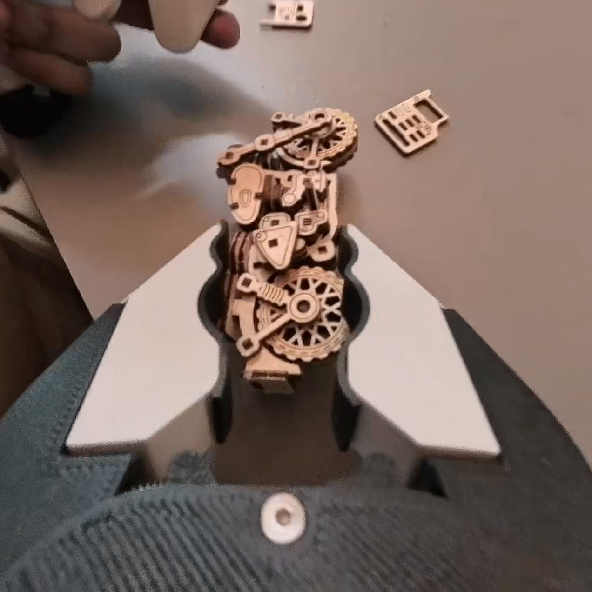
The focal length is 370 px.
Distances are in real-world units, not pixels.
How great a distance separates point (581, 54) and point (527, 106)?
2.17 inches

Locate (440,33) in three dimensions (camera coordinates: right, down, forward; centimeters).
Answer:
(8.8, -16.1, 21.6)

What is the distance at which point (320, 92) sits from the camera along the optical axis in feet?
0.67

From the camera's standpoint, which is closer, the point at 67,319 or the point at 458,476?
the point at 458,476

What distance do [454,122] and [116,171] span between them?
0.18 meters

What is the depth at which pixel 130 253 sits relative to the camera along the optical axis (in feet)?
0.58

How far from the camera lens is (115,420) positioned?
6.7 cm

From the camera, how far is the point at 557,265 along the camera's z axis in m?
0.17

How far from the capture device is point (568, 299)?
0.17 metres

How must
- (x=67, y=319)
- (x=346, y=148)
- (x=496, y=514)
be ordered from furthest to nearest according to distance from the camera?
(x=67, y=319) → (x=346, y=148) → (x=496, y=514)

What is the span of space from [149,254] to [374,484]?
150 millimetres

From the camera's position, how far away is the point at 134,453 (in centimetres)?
6.4

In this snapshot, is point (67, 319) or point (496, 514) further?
point (67, 319)

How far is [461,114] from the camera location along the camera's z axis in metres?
0.20

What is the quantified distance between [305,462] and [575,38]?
0.28 metres

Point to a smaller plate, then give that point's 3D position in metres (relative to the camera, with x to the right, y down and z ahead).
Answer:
(288, 13), at (-0.005, -0.178, 0.218)

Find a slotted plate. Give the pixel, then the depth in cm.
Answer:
(412, 122), 19.3 cm

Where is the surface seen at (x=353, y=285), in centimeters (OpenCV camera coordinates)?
(1.5, -0.3, 10.3)

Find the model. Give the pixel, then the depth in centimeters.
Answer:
(286, 247), 13.0 centimeters

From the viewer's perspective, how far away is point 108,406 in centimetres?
7.0
